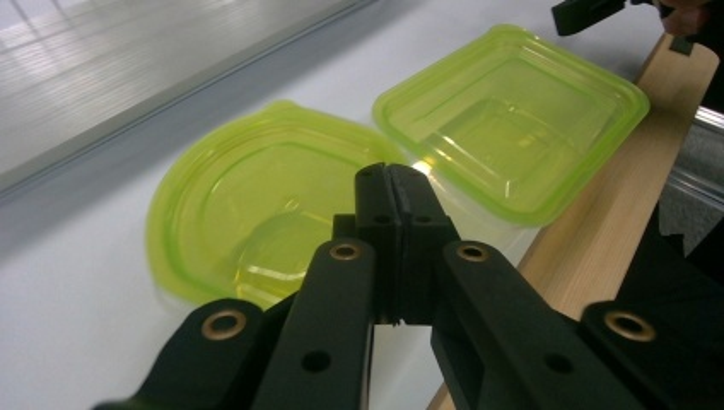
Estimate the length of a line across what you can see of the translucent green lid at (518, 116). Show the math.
True size ≈ 14.9 cm
Edge pixels: (442, 60), (594, 172)
Size in pixels = √((594 − 442)² + (172 − 60)²) = 189 px
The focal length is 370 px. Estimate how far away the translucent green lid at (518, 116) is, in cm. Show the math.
Depth = focal length × true size ÷ size in pixels = 370 × 14.9 ÷ 189 = 29.2 cm
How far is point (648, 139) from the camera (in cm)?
30.2
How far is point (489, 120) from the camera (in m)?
0.283
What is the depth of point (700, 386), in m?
0.050
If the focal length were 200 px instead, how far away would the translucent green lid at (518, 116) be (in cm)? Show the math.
Depth = focal length × true size ÷ size in pixels = 200 × 14.9 ÷ 189 = 15.8 cm
